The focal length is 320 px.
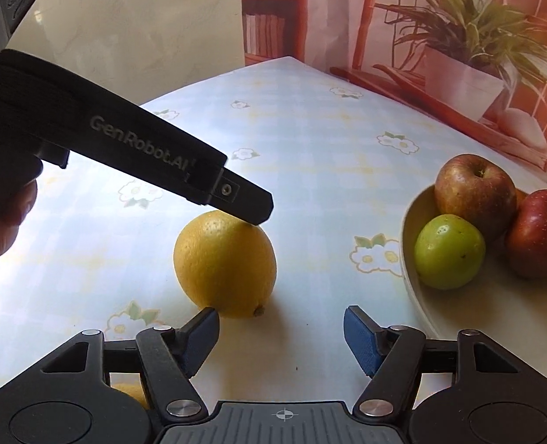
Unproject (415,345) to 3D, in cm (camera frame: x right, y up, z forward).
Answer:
(4.0, -3.4, 8.1)

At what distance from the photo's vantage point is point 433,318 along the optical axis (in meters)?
0.176

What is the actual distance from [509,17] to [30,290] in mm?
618

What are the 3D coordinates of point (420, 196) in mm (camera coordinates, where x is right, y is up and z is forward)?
(107, 19, 223)

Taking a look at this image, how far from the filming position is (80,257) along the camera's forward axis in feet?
0.731

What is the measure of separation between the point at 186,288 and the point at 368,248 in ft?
0.440

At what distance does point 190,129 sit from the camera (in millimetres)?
349

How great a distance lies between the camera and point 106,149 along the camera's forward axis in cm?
8.3

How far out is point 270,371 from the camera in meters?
0.164

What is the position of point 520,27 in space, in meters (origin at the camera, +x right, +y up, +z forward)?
(0.332, 0.272, 0.290)

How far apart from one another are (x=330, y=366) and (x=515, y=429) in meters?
0.133

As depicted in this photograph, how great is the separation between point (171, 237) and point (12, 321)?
14.6 cm

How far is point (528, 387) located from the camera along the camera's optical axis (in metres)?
0.050

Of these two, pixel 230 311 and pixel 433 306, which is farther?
pixel 433 306

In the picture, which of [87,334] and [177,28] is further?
[177,28]

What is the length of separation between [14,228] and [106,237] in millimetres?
130

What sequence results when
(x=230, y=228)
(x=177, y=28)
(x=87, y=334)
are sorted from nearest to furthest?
(x=87, y=334)
(x=230, y=228)
(x=177, y=28)

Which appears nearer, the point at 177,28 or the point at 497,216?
the point at 497,216

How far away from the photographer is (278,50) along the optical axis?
643 millimetres

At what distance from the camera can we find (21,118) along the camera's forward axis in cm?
6.7

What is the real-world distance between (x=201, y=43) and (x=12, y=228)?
924mm

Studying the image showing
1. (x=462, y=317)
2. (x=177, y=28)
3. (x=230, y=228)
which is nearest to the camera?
(x=230, y=228)

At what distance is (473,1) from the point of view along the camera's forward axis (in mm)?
321
